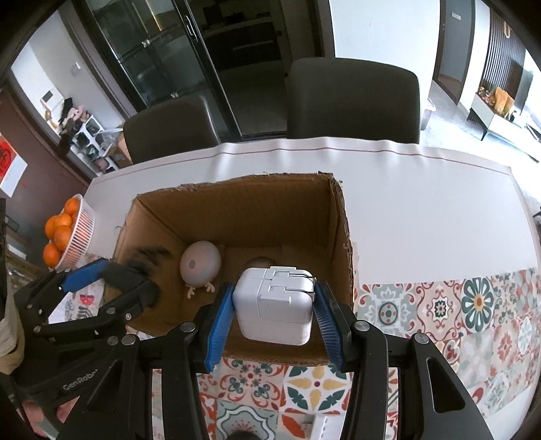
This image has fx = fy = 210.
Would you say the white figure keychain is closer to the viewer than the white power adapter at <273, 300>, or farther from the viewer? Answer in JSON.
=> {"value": "farther"}
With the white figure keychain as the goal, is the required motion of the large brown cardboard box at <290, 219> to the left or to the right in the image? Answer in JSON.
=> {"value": "left"}
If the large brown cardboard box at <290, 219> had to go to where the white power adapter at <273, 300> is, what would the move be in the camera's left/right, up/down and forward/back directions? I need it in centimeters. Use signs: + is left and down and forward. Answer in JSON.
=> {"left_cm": 1.9, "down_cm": 4.7, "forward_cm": -13.4}
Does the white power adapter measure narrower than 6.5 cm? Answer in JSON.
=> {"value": true}
